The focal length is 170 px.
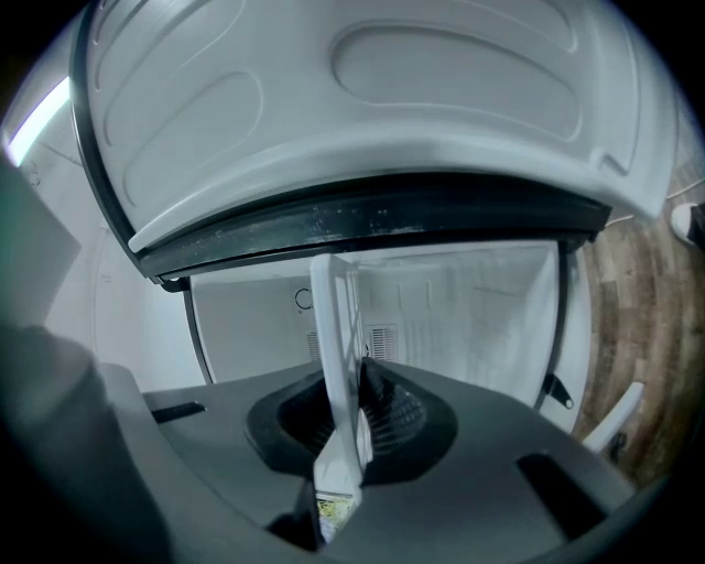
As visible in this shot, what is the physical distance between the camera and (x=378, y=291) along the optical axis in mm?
332

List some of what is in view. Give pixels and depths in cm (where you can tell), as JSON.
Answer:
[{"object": "open fridge door", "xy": [364, 122]}, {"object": "shelf", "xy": [340, 386], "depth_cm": 7.1}]

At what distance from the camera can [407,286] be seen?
0.320 meters

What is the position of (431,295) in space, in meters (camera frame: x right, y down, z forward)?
(0.155, 0.032, 0.313)

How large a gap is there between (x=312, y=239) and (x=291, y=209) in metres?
0.016

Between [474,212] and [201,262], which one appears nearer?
[474,212]

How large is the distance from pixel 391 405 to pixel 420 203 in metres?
0.097

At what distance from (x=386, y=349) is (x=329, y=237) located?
1.064ft

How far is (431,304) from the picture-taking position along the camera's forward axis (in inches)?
12.36

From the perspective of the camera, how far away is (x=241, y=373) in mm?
198

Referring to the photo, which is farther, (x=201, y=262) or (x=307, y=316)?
(x=307, y=316)

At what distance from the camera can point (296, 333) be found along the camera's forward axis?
13.79 inches

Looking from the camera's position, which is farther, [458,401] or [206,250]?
[206,250]

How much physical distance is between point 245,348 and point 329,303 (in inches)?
8.97

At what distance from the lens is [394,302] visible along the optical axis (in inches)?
12.93

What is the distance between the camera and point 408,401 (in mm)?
64

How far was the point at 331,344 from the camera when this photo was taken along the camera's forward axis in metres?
0.069

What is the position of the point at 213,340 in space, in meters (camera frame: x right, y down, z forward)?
(-0.177, 0.078, 0.167)
